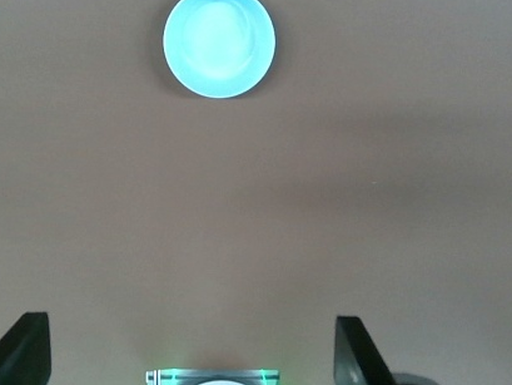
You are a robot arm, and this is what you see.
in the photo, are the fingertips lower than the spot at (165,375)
no
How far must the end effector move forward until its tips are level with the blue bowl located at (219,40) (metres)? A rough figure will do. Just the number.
0.42
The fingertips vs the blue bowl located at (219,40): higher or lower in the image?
lower
